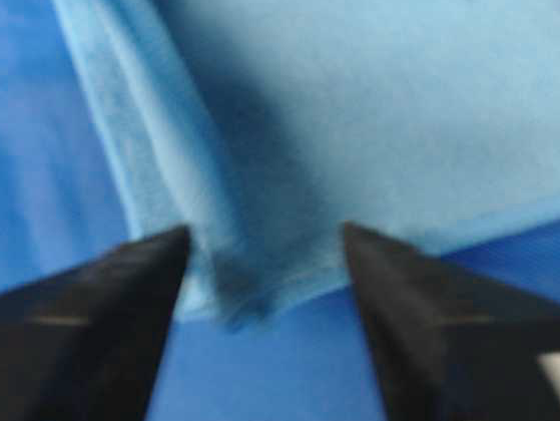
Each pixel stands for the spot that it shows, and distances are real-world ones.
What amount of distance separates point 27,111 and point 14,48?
0.023 m

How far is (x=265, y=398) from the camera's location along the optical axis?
207 mm

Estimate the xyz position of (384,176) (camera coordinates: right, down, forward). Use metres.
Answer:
(0.030, -0.010, 0.188)

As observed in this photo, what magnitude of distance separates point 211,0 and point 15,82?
8.0 cm

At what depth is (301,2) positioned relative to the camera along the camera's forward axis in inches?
7.61

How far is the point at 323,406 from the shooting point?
205 mm

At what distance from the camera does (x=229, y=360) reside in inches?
8.25

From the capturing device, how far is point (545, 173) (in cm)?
18.5

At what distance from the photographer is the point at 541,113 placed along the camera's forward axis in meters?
0.186

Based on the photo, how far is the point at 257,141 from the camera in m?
0.192

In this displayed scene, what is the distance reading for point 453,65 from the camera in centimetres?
18.8

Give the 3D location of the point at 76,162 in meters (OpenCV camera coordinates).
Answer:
(-0.070, -0.016, 0.223)

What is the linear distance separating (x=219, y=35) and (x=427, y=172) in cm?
7.4

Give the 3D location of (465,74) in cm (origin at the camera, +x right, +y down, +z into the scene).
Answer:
(5.3, -3.9, 18.8)

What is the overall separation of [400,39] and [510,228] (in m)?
0.063

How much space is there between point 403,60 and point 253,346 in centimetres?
10.0

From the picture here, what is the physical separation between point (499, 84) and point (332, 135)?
5.0 cm

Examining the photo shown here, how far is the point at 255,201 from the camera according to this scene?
18.9 cm
